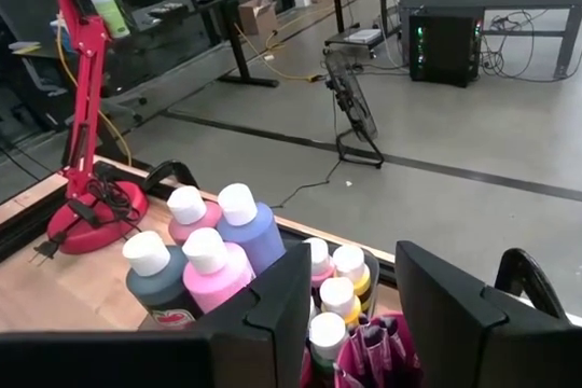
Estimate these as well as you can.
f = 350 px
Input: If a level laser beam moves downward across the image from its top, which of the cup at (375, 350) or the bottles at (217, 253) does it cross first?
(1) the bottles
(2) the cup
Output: 1
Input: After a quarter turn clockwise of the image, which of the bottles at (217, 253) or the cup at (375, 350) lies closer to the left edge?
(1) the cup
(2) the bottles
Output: 1
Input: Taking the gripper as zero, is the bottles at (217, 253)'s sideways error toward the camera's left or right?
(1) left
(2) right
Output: 1
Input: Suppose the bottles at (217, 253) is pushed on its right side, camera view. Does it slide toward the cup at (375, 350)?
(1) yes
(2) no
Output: 2
